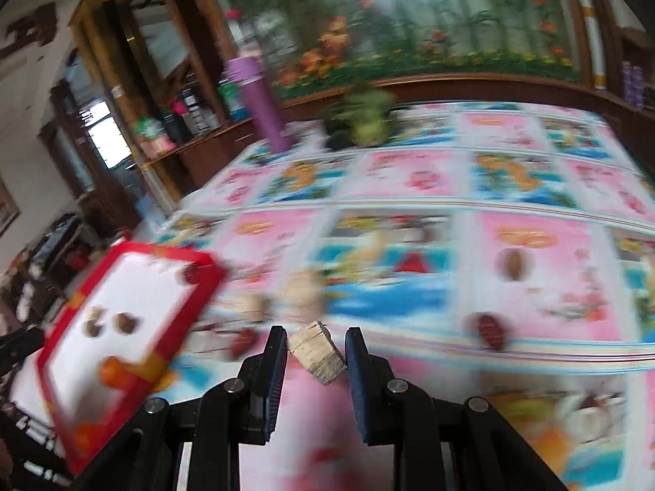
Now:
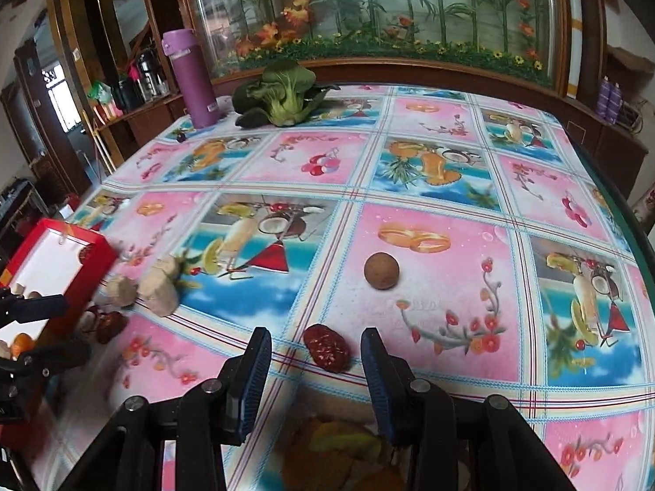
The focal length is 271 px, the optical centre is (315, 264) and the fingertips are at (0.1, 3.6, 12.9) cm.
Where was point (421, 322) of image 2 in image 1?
[549, 303]
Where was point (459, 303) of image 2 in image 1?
[570, 286]
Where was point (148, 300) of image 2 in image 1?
[299, 310]
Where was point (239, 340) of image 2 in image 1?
[404, 337]
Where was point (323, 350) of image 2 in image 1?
[497, 335]
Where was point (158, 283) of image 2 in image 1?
[309, 292]
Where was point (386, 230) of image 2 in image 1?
[502, 232]
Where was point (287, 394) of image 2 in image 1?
[465, 377]
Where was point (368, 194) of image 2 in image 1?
[476, 203]
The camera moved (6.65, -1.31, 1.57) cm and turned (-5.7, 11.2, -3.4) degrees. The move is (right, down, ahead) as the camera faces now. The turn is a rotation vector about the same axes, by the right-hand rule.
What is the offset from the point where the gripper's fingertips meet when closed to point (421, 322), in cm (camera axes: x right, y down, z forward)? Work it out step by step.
Same point in image 1: (549, 303)
Lens distortion: too large to triangulate
Depth ≈ 14.6 cm
Right of the camera ≈ 6.1 cm
Down from the camera ≈ 3.4 cm
Offset = (right, down, depth) - fingertips = (6.1, 3.4, 14.6) - (0.1, 3.6, 12.9) = (6.0, -0.2, 1.7) cm
Between the fingers? no
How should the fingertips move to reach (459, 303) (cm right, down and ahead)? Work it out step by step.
Same point in image 1: (570, 286)
Lens distortion: too large to triangulate
Depth ≈ 14.8 cm
Right of the camera ≈ 8.8 cm
Down from the camera ≈ 2.4 cm
Offset = (right, down, depth) - fingertips = (8.8, 2.4, 14.8) - (0.1, 3.6, 12.9) = (8.7, -1.2, 1.9) cm
Between the fingers? no
